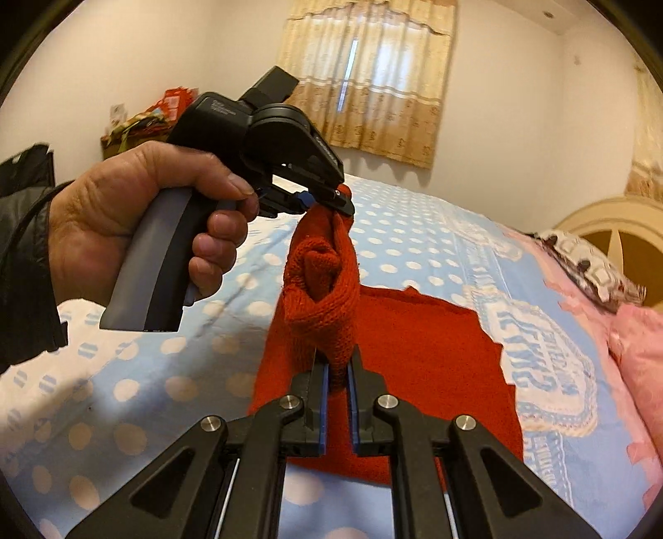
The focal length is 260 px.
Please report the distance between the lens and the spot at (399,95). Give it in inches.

59.8

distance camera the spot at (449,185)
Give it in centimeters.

180.4

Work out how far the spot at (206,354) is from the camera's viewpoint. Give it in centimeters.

21.7

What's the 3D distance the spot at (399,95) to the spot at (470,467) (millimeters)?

2170

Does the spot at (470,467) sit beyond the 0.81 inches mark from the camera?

Yes.

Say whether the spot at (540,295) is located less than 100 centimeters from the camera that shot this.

Yes.

